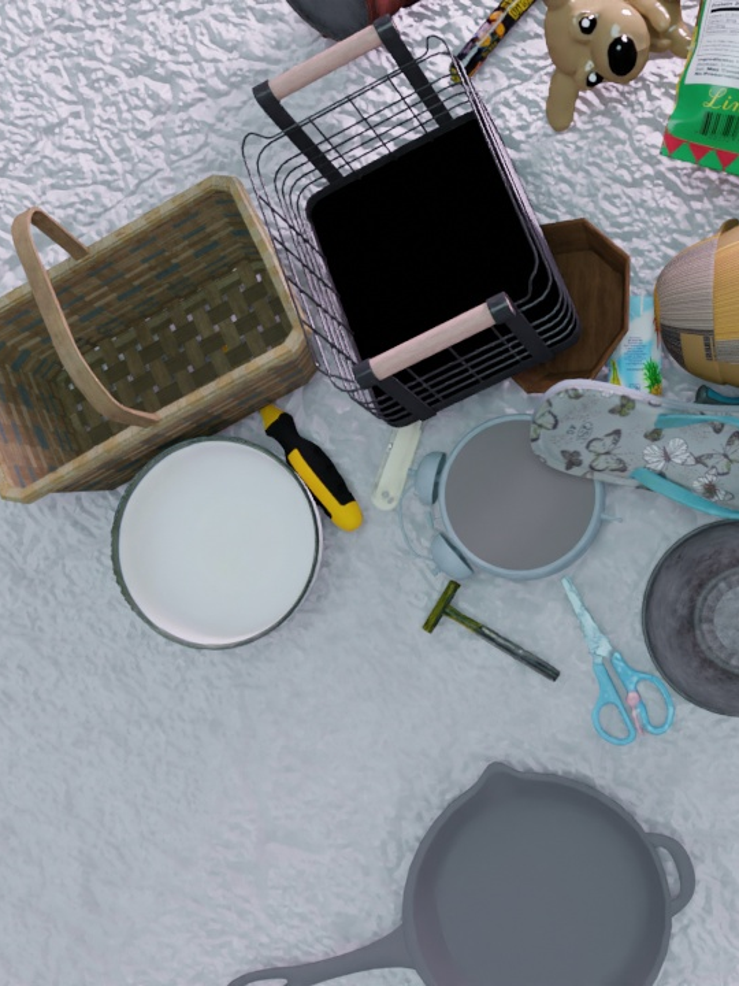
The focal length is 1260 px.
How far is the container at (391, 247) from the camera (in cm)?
86.7
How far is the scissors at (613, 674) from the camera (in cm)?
92.8
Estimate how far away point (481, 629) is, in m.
0.916
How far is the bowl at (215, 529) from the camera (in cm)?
92.7
